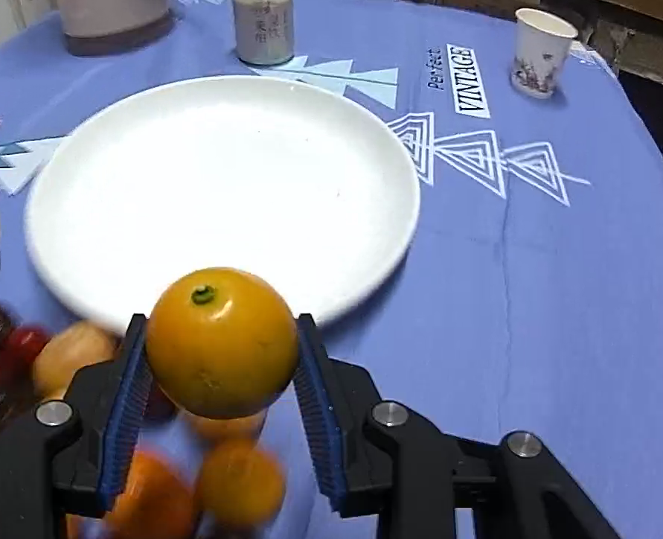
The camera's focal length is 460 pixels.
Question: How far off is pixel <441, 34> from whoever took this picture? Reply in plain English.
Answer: 54.6 centimeters or so.

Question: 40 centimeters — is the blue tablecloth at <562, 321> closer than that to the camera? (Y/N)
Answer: Y

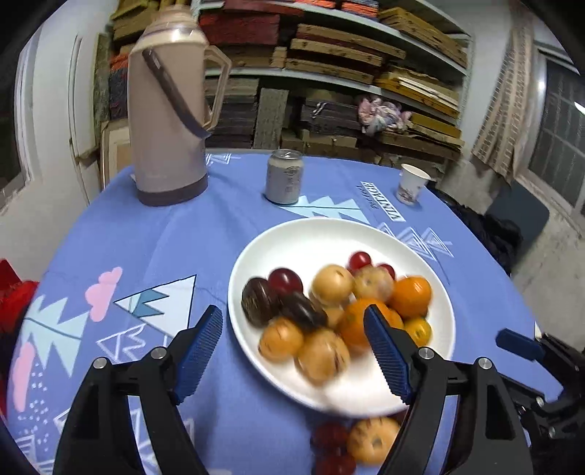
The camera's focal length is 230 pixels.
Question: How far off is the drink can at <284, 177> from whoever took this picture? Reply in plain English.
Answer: 37.1 centimeters or so.

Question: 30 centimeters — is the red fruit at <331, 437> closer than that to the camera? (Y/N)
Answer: Y

